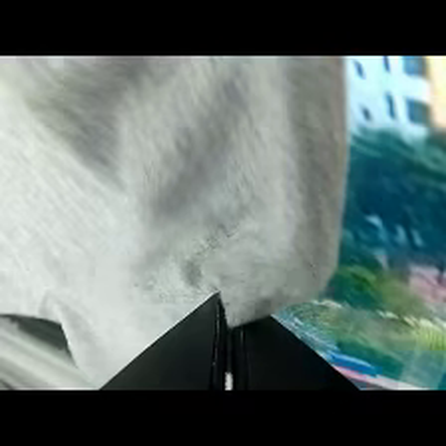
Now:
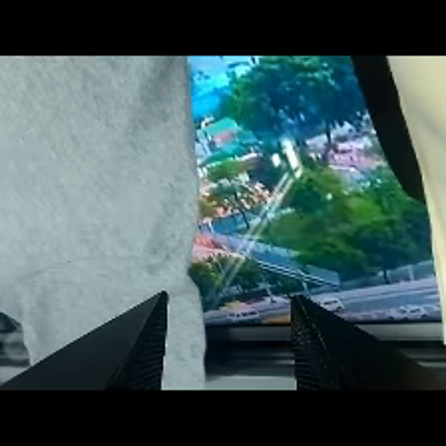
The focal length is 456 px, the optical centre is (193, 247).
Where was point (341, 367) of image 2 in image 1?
on the gripper
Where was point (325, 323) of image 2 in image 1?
on the gripper
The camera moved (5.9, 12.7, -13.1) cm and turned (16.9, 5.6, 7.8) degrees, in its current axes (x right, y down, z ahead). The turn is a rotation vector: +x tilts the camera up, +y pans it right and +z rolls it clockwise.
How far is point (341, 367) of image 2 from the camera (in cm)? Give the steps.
Match in image 1: it moves with the camera, so can't triangulate
Estimated depth: about 13.4 cm
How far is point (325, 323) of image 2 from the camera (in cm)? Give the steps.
Match in image 1: it moves with the camera, so can't triangulate
Estimated depth: about 14.7 cm
